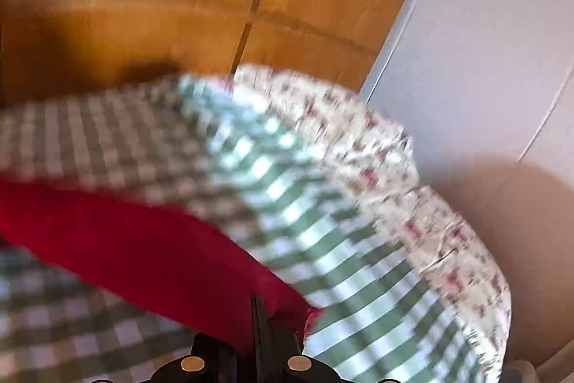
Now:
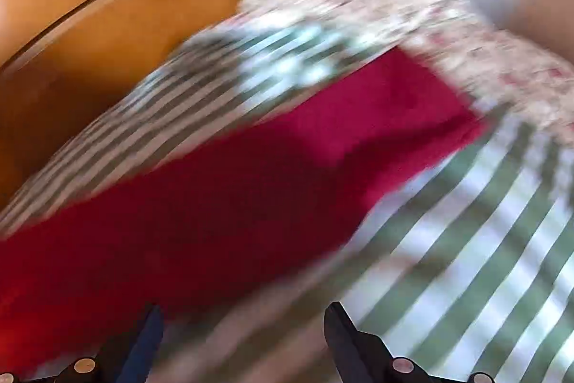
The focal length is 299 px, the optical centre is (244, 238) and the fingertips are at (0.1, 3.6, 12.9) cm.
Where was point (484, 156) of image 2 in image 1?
[357, 277]
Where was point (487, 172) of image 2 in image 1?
[354, 288]
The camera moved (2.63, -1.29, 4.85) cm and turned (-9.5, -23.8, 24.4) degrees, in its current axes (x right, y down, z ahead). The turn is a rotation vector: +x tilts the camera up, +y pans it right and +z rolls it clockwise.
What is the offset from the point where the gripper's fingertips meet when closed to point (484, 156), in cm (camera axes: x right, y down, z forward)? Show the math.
Same point in image 1: (357, 277)
Lens distortion: too large to triangulate
Depth ≈ 15.1 cm
Right of the camera ≈ 16.6 cm
Down from the camera ≈ -5.7 cm
From the fingertips = (right, down, depth) − fingertips = (16.6, -5.7, 15.1) − (0.1, 3.6, 12.9) = (16.5, -9.3, 2.2) cm
Between the fingers? no
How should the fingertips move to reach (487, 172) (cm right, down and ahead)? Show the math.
Same point in image 1: (354, 288)
Lens distortion: too large to triangulate
Depth ≈ 14.5 cm
Right of the camera ≈ 16.1 cm
Down from the camera ≈ -4.4 cm
From the fingertips = (right, down, depth) − fingertips = (16.1, -4.4, 14.5) − (0.1, 3.6, 12.9) = (16.0, -8.0, 1.6) cm
Between the fingers? no
